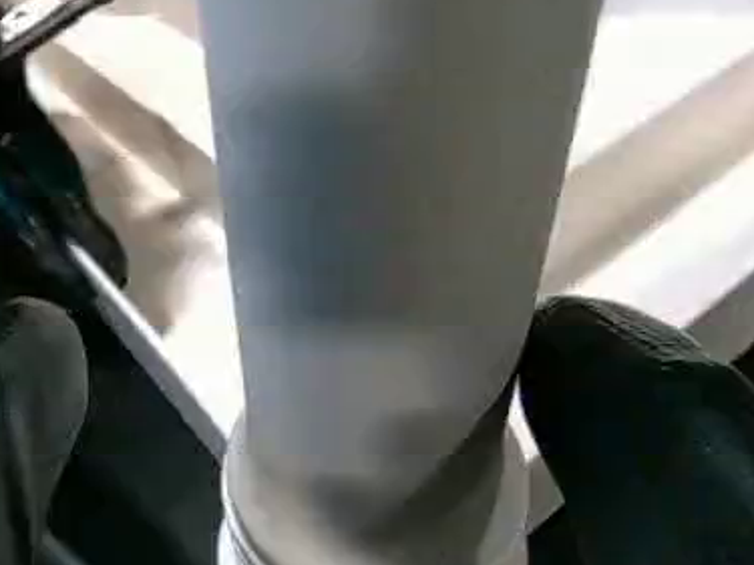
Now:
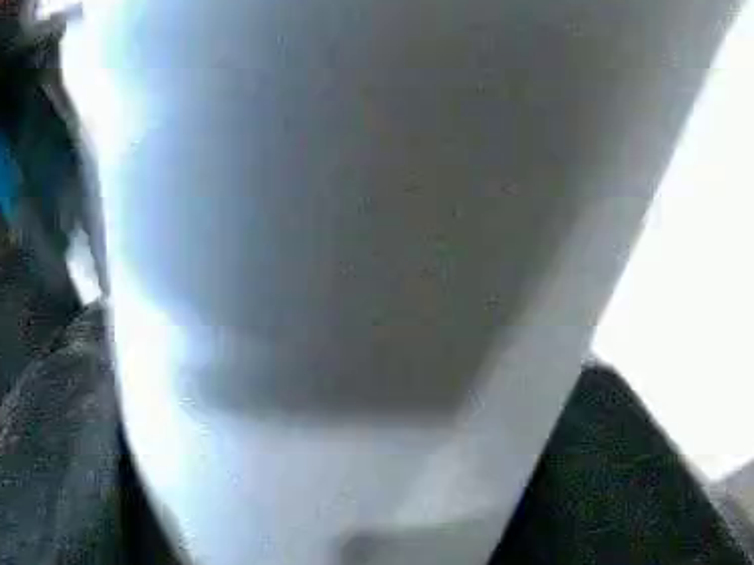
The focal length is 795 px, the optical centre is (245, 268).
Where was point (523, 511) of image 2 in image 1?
on the gripper
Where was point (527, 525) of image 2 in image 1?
on the gripper
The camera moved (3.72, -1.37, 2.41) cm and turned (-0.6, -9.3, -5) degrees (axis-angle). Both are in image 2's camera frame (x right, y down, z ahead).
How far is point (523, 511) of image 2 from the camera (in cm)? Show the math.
Same point in image 1: it moves with the camera, so can't triangulate
Depth by eye ≈ 7.8 cm
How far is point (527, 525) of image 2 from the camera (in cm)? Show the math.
Same point in image 1: it moves with the camera, so can't triangulate
Depth by eye ≈ 7.7 cm
